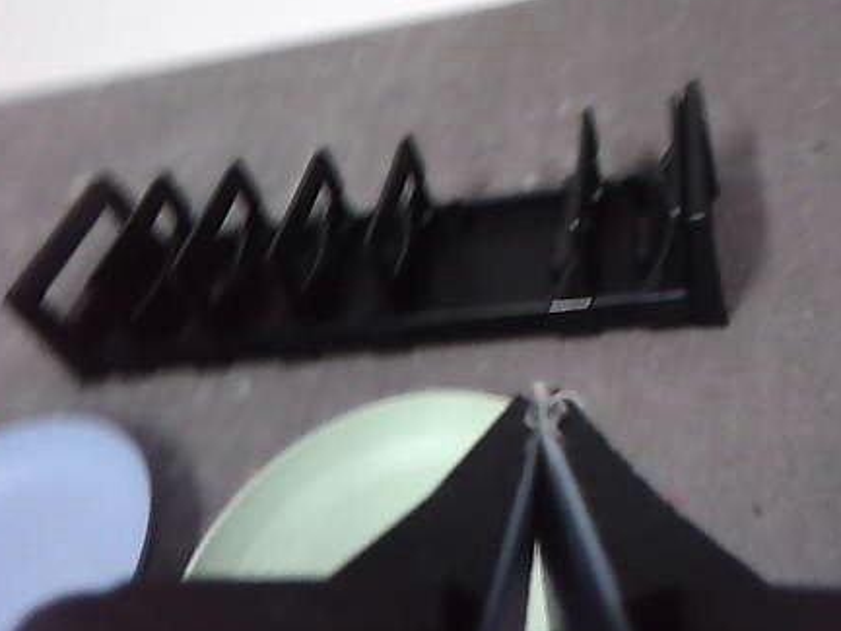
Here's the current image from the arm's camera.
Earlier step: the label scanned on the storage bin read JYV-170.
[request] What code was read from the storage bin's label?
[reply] JYV-170
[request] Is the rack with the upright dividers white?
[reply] No, the rack is black.
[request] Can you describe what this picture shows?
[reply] A black rack with upright dividers sits on a greyish-brown surface, with a green plate and a blue plate partly in view near the dark gripper.
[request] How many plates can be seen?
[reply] Two plates can be seen.
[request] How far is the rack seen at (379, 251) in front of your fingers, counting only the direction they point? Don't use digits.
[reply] thirteen inches
